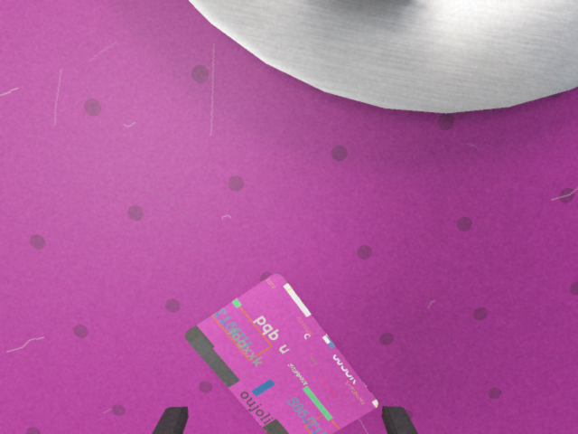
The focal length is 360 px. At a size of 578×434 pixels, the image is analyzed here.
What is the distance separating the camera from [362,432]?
7.15 inches

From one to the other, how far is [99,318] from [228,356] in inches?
2.38

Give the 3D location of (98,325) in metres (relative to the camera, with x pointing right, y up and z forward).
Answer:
(-0.086, -0.049, 0.165)

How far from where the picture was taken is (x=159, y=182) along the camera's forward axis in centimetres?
15.0

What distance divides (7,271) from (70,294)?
0.092 feet

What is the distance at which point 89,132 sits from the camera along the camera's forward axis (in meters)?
0.14

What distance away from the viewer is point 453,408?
17.9 cm

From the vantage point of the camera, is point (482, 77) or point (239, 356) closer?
point (482, 77)

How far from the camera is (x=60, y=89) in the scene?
141 mm

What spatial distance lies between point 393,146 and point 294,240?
0.187 ft

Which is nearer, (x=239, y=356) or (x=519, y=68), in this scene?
(x=519, y=68)

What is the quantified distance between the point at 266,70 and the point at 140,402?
0.534ft

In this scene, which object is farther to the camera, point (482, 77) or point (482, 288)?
point (482, 288)

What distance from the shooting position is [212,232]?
15.6cm

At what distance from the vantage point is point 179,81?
0.14m

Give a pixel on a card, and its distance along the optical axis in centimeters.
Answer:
[281,362], 17.0 centimeters

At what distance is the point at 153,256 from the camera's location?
0.16m

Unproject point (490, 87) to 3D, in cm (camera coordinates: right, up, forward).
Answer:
(7.1, 4.6, 12.8)
